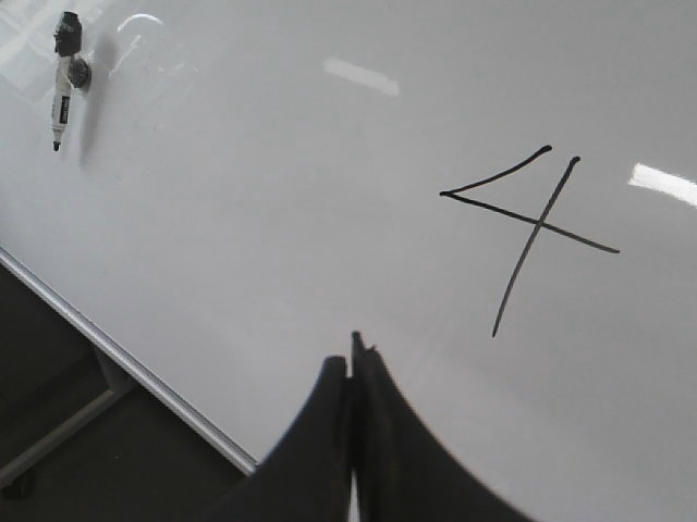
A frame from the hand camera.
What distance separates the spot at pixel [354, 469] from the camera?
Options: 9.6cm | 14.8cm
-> 9.6cm
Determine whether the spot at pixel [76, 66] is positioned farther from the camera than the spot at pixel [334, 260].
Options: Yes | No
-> Yes
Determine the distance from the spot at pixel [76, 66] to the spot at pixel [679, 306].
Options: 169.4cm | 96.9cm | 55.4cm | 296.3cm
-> 55.4cm
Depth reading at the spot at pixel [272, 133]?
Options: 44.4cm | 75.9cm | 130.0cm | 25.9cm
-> 44.4cm
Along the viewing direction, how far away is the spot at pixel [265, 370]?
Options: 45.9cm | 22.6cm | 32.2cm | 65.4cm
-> 45.9cm
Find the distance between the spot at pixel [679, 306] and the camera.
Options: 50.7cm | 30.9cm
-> 30.9cm
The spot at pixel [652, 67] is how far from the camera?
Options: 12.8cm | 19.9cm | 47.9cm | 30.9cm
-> 30.9cm
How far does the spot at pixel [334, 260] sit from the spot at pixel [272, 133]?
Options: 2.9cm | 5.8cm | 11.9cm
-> 11.9cm
